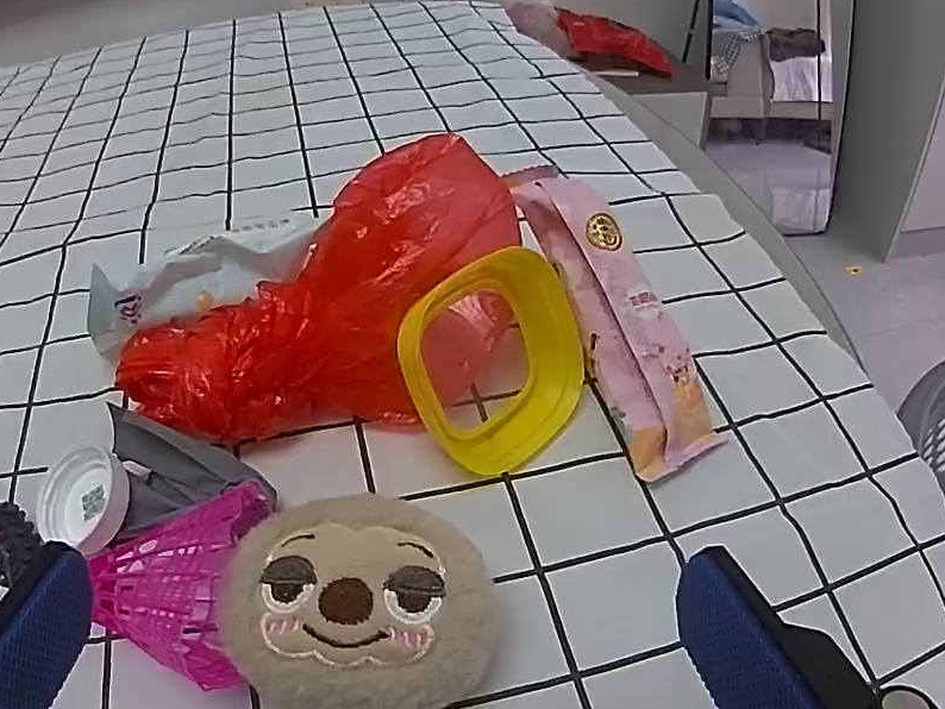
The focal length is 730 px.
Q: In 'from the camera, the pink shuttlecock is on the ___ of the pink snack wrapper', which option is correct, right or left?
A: Left
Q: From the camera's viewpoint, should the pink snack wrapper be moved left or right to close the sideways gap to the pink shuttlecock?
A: Left
